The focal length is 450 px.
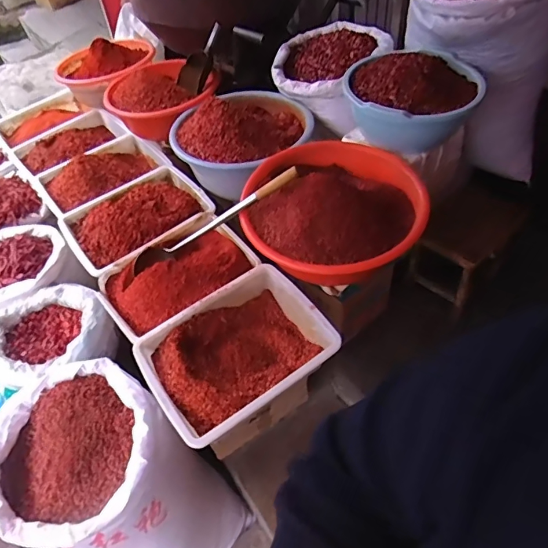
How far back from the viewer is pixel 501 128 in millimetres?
1200

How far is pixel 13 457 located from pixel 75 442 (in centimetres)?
22.1

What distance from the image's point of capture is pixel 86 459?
0.939 m

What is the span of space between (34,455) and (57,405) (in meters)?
0.126

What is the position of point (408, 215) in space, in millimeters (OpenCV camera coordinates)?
(323, -139, 1084)

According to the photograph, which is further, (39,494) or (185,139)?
(185,139)

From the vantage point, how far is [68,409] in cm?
98.9

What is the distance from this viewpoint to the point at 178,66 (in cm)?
165.7

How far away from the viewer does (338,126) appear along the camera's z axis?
1.371 meters

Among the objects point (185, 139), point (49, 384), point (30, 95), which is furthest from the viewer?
point (30, 95)

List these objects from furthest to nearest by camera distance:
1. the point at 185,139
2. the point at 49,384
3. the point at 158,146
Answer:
1. the point at 158,146
2. the point at 185,139
3. the point at 49,384

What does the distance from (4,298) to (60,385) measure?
0.431 meters

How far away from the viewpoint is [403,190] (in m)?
1.162

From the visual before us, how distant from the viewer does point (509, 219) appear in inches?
51.30

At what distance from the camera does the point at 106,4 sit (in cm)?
214.8

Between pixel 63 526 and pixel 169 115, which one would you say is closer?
pixel 63 526

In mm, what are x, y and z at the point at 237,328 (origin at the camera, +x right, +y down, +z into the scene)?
(-92, 139, 1165)

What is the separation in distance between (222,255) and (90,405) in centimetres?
47.7

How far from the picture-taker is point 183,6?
1521 mm

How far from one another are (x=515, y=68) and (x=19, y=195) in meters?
1.562

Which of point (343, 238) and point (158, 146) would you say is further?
point (158, 146)

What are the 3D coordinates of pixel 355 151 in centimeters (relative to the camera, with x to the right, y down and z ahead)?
(21.9, -32.7, 121.4)

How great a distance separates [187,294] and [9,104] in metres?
2.019
